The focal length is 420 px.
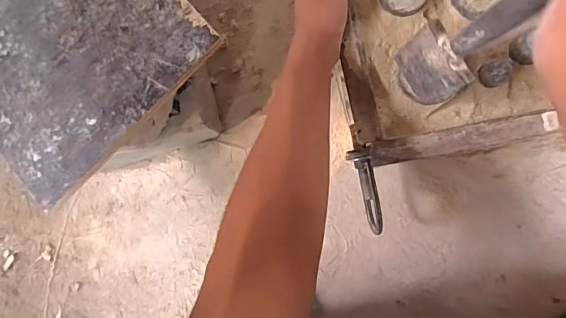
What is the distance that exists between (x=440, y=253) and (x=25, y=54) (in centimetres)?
52.7

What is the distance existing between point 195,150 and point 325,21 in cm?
26.3

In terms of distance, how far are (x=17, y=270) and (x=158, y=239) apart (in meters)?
0.229

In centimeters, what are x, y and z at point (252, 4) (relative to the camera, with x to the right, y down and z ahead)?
(-4.3, -21.0, 57.3)

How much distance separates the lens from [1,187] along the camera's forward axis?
61.1 centimetres

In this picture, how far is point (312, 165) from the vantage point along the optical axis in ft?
1.079

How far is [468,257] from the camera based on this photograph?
21.28 inches

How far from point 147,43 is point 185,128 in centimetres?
10.6

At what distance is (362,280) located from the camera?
0.549 meters

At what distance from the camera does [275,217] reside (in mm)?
279

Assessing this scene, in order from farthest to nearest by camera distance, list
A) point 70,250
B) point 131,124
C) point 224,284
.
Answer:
point 70,250, point 131,124, point 224,284

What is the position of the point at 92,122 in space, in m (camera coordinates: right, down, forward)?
(-0.190, -0.037, 0.413)

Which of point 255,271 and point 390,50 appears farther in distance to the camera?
point 390,50

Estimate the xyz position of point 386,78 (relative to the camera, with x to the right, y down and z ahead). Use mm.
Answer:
(107, -84, 446)

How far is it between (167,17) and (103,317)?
42.3cm

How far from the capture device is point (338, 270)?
0.550 meters

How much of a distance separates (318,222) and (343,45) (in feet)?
0.659

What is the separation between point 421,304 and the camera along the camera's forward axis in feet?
1.783

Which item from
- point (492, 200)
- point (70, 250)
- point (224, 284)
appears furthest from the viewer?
point (70, 250)

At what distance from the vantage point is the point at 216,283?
25.2 centimetres

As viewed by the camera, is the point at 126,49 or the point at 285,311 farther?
the point at 126,49

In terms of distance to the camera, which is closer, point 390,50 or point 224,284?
point 224,284

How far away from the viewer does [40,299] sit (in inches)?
23.70
